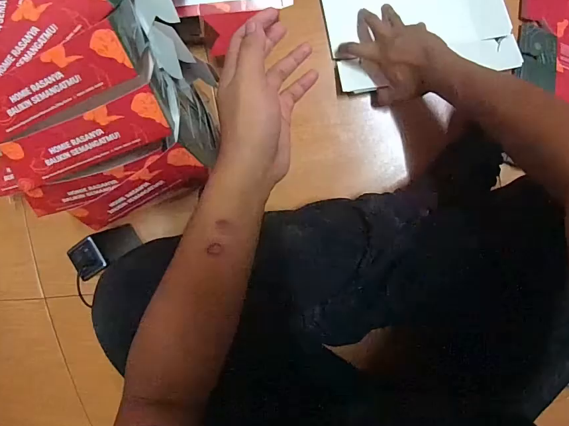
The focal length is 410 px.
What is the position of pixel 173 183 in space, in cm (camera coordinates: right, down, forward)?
(-12.0, -3.1, 43.2)

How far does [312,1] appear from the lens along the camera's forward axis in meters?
0.551

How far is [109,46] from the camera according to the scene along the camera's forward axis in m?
0.281

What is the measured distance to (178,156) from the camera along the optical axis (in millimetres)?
400

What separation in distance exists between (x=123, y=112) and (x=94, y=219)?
0.561 ft

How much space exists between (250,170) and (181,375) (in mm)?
183

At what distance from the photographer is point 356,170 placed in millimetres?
579

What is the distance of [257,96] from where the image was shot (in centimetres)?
29.2

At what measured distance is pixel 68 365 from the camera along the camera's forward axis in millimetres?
675

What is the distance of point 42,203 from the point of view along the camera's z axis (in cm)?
39.4

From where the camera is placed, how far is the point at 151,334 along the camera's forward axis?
32.0 cm

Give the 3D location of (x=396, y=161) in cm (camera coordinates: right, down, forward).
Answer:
(16.4, -7.2, 57.3)

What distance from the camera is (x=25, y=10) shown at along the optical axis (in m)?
0.237

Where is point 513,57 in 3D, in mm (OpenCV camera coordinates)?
(351, -221, 513)
